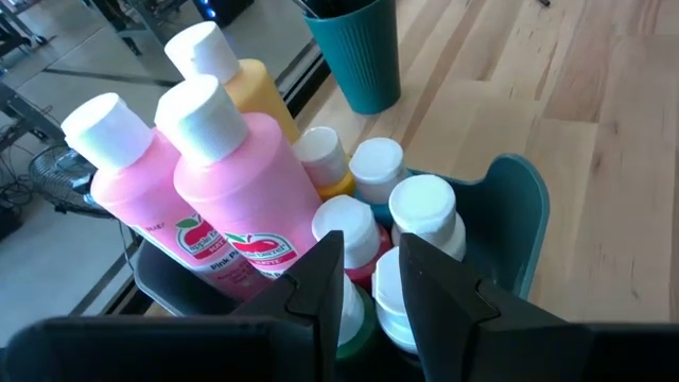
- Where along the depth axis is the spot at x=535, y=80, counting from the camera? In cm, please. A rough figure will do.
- 31 cm.
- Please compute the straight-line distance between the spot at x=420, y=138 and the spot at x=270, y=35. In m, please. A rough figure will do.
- 2.75 m.
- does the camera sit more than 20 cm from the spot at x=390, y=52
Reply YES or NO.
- YES.
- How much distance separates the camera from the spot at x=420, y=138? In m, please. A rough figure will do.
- 0.31 m.
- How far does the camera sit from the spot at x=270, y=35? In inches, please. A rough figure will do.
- 106 in.
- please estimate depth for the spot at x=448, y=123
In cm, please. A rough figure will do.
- 31 cm.
